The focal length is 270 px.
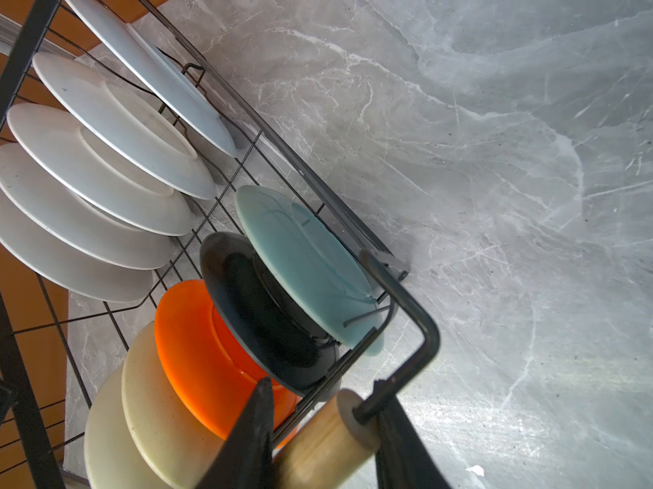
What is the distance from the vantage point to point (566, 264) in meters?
0.215

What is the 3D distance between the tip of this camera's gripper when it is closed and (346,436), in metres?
0.024

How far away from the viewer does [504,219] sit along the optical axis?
0.763ft

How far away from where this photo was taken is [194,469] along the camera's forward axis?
0.170 metres

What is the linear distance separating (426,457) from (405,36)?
1.076ft

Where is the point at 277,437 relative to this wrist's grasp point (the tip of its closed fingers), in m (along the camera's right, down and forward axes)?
(-0.031, 0.067, 0.083)

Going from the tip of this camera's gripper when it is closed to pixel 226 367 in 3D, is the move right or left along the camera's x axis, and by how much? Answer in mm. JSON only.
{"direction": "left", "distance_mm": 66}

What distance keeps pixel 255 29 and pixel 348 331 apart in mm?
383

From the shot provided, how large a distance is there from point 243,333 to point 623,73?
32.6cm

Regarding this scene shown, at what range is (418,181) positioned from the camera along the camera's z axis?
26.3cm

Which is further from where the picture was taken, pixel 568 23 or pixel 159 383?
pixel 568 23

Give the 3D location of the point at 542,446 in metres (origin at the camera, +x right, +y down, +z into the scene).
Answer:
(0.169, 0.148, 0.217)

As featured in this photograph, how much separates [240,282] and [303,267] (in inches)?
1.79

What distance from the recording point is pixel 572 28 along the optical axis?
8.60 inches

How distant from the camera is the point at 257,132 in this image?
34.5 cm

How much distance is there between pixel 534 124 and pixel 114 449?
37.5 centimetres

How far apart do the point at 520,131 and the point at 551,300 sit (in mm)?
134

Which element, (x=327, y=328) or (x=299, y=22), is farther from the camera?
(x=299, y=22)

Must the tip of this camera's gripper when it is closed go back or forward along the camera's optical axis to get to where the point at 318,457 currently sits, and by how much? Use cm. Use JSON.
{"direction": "back", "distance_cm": 2.1}

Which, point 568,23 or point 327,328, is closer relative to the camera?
point 327,328

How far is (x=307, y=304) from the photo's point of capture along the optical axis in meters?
0.141

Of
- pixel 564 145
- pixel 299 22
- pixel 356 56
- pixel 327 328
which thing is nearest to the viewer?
pixel 327 328

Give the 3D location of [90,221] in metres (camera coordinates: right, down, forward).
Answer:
(-0.215, -0.020, 0.252)

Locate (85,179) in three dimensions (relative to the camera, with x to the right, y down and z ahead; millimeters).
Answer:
(-206, -53, 236)

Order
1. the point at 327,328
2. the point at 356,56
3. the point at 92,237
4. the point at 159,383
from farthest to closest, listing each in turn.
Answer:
the point at 356,56 > the point at 92,237 > the point at 159,383 > the point at 327,328

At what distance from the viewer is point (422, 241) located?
25.9 cm

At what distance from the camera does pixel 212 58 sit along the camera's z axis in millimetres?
383
